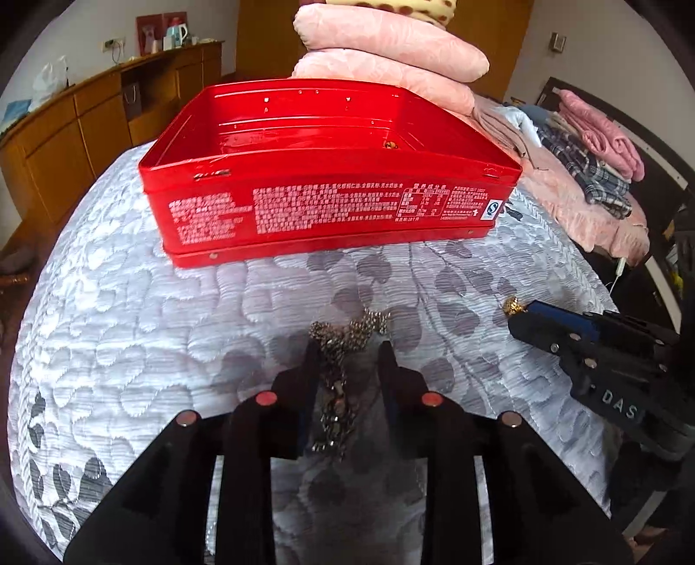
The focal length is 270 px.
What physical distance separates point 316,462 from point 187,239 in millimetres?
125

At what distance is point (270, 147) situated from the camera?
0.262 metres

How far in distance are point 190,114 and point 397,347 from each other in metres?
0.236

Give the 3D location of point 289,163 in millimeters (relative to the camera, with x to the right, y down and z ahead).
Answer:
(-27, -55, 109)

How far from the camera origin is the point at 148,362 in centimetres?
10.1

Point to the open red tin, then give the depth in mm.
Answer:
(330, 174), 120 mm

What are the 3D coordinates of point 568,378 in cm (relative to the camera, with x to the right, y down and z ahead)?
(15.0, 6.3, 12.8)

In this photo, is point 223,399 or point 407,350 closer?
point 223,399

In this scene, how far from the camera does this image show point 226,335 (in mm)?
120

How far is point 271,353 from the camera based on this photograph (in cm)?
11.9

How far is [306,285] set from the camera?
0.481 feet

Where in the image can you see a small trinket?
[391, 144]

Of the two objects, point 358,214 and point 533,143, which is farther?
point 533,143

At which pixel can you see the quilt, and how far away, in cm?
(130, 330), 10.8 cm

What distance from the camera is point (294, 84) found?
242 mm

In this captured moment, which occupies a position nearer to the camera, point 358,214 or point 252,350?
point 252,350

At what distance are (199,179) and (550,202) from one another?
0.998 m

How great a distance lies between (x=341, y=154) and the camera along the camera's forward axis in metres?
0.113

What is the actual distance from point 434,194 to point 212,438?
6.35 inches

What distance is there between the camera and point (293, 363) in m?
0.118

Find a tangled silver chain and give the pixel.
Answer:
(343, 339)
